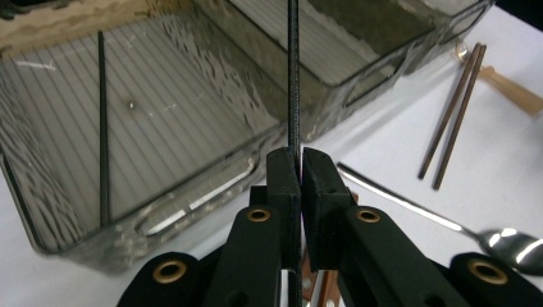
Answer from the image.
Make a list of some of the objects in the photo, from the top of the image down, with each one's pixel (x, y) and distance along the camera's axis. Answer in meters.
1. clear plastic tray: [453, 19]; 0.281 m
2. clear plastic tray: [352, 51]; 0.341 m
3. brown chopstick: [479, 55]; 0.357 m
4. brown chopstick: [469, 67]; 0.347 m
5. metal spoon: [526, 100]; 0.328 m
6. clear plastic tray: [191, 125]; 0.252 m
7. metal spoon: [523, 252]; 0.222 m

